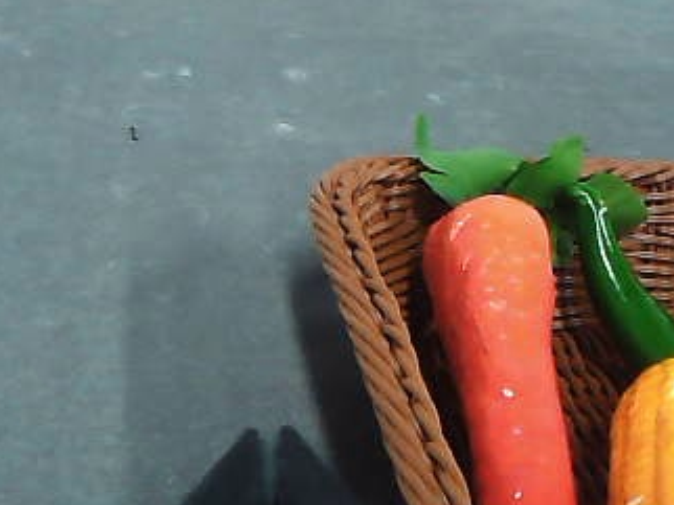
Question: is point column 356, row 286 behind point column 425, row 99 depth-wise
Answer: No

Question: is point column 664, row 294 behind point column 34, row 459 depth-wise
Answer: Yes

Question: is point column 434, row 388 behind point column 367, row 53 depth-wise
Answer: No

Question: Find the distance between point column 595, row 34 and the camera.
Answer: The depth of point column 595, row 34 is 68.9 centimeters.

